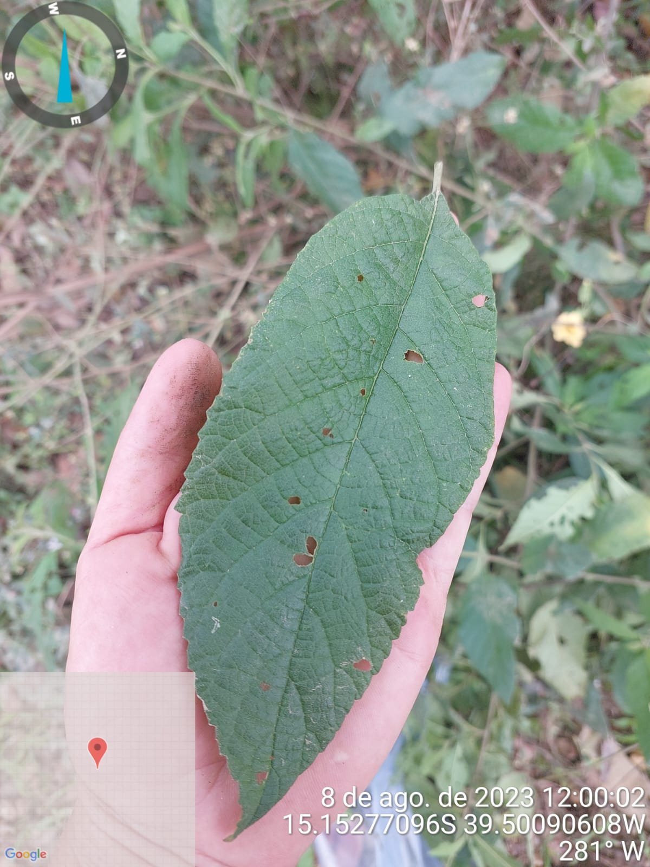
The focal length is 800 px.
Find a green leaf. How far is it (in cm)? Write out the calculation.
Location: (333, 481)
Opposite edges: (240, 830), (437, 190)
Size in pixels = √((437 - 240)² + (830 - 190)²) = 670 px
Real size ≈ 17.0 cm
Depth = focal length · real size / size in pixels = 800 · 17.0 / 670 = 20.3 cm
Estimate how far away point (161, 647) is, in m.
0.240
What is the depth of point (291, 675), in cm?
20.2
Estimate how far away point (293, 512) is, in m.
0.202
